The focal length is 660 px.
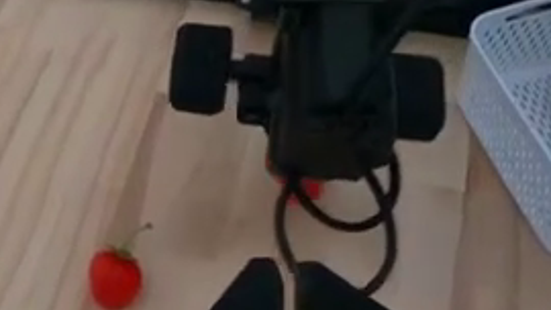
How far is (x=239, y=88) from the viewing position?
466 mm

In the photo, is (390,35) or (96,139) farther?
(96,139)

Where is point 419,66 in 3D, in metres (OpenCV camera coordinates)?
(0.098, -0.061, 0.467)

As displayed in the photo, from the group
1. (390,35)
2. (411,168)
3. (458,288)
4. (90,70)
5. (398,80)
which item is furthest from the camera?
(90,70)

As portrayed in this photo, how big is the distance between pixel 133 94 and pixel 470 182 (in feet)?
1.011

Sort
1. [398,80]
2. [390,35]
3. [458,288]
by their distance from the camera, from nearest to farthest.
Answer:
[390,35]
[398,80]
[458,288]

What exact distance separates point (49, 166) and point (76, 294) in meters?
0.124

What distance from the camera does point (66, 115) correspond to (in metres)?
0.595

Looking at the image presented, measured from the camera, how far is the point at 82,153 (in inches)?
22.53

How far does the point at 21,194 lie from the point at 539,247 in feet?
1.408

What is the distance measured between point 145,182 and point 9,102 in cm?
16.1

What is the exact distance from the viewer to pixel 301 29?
339 millimetres

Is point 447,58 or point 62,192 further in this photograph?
point 447,58

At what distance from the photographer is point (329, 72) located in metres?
0.313

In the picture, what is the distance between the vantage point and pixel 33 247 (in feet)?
1.719

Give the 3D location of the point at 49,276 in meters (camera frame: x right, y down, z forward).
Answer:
(-0.180, 0.097, 0.512)

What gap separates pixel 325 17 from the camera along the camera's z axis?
1.070 feet

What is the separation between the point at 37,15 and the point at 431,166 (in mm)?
413

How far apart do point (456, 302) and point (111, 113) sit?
336 millimetres

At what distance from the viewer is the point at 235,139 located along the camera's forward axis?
0.585 meters

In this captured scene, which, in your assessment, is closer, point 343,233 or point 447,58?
point 343,233

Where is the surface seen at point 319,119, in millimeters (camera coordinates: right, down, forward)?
(20, -17, 322)

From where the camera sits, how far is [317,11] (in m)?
0.330
